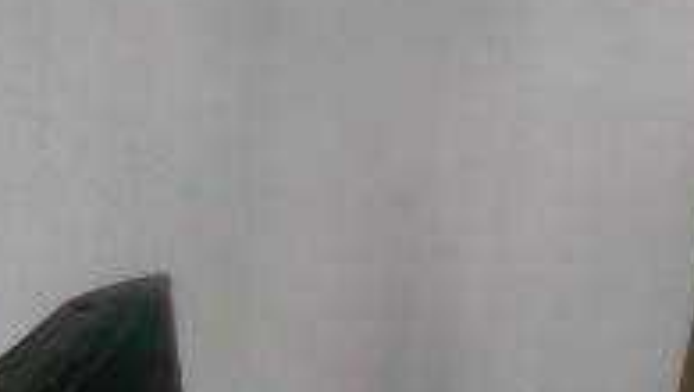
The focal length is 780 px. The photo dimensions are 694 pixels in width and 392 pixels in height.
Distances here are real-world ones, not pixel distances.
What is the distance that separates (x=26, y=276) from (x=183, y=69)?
72mm

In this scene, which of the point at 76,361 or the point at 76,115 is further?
the point at 76,115

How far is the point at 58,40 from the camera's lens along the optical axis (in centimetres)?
21.2

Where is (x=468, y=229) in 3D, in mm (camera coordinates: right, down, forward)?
(34, 10, 213)

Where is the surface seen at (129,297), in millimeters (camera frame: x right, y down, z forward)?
(-24, 11, 88)

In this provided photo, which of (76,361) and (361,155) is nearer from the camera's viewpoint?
(76,361)

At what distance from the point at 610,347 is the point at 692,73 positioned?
0.080m

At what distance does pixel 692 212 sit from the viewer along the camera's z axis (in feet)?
0.688

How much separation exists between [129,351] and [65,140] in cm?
14.5

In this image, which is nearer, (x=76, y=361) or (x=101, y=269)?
(x=76, y=361)

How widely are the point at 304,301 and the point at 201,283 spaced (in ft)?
0.095

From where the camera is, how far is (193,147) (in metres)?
0.214

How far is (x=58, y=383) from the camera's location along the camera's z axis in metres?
0.071

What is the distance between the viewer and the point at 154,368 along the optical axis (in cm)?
9.0

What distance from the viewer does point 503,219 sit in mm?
212

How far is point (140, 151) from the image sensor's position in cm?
21.4

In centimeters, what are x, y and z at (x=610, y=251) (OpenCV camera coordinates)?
(7.4, 1.5, 21.2)

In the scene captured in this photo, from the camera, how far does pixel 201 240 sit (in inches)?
8.52

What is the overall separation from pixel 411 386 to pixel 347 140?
0.237 feet

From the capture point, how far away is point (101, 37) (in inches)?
8.32

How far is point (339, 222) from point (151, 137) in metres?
0.055
